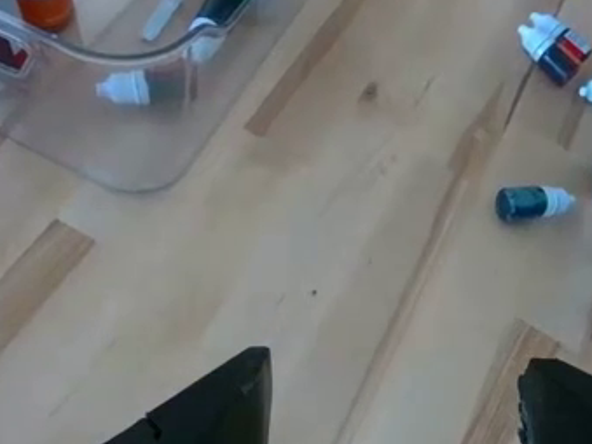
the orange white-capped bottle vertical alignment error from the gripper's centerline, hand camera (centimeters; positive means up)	8.6
